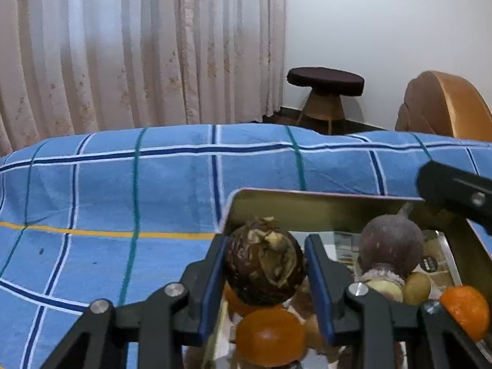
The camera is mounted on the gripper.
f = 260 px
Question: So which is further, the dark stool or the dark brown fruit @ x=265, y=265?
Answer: dark stool

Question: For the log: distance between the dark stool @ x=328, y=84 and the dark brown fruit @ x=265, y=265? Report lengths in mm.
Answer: 1817

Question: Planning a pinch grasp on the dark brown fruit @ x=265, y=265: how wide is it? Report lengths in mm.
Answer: 34

